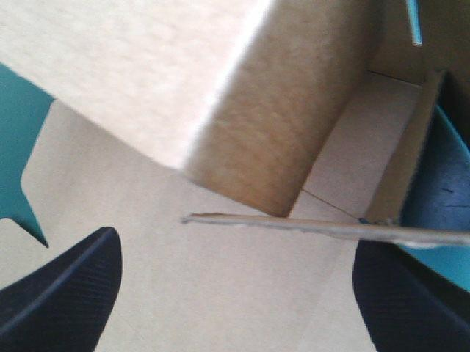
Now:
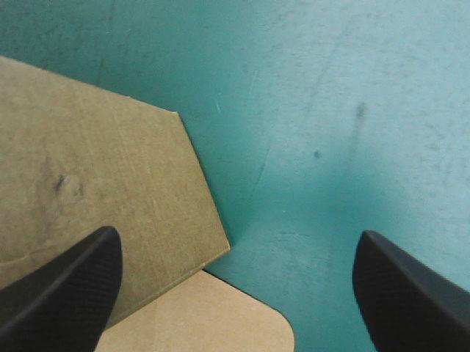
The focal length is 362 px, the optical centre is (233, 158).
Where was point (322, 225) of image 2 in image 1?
out of view
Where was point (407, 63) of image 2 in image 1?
out of view
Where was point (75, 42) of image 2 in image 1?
out of view
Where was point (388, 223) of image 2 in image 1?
out of view
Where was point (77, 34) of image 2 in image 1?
out of view
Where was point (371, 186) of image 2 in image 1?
out of view
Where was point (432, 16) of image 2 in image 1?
out of view
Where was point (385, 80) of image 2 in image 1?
out of view
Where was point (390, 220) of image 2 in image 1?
out of view
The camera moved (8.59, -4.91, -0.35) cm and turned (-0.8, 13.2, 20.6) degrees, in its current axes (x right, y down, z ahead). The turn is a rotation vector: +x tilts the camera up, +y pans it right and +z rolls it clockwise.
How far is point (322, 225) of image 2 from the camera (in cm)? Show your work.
In image 1: out of view, so can't triangulate
Estimated depth ≈ 23.2 cm
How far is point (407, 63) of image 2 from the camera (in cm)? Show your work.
In image 1: out of view, so can't triangulate
Estimated depth ≈ 21.8 cm
